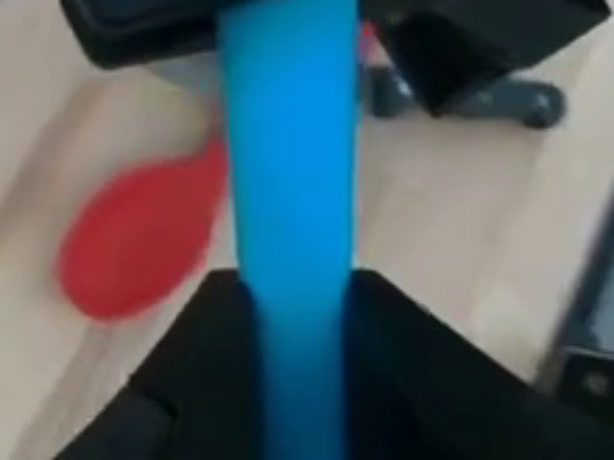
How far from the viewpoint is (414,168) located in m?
0.37

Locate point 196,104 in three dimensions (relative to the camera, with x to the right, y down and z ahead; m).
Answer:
(-0.040, -0.045, 0.318)

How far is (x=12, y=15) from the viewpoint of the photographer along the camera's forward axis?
0.28m

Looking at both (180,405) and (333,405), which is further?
(333,405)

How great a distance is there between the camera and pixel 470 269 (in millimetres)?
382

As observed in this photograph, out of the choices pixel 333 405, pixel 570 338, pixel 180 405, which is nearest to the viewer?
pixel 180 405

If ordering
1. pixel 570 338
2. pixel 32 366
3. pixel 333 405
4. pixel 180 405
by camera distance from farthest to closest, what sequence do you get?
pixel 570 338
pixel 32 366
pixel 333 405
pixel 180 405

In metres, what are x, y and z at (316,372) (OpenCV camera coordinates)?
(0.001, 0.015, 0.098)

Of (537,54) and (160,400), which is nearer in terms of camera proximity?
(160,400)

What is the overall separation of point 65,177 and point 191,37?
19.8 cm

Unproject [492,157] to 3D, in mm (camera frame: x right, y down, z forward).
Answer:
(77, -31, 390)

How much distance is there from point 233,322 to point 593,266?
355 mm

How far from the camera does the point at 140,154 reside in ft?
1.01

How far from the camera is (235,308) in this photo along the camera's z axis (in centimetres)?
9.4

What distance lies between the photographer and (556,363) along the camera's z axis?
1.292 feet

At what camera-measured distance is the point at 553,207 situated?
40.7 cm

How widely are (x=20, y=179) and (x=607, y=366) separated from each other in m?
0.24

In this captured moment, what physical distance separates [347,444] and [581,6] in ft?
0.24

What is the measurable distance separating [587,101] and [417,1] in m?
0.32

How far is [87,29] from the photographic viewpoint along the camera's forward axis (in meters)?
0.10

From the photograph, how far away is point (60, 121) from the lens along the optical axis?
0.959ft

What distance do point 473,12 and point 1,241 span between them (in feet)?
0.64
